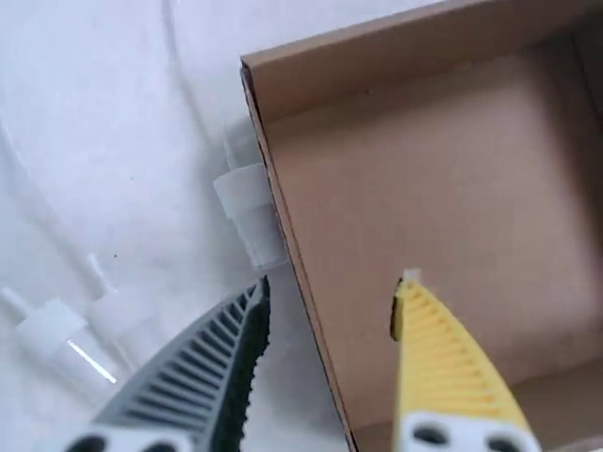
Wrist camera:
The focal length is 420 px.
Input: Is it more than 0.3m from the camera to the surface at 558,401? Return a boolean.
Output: False
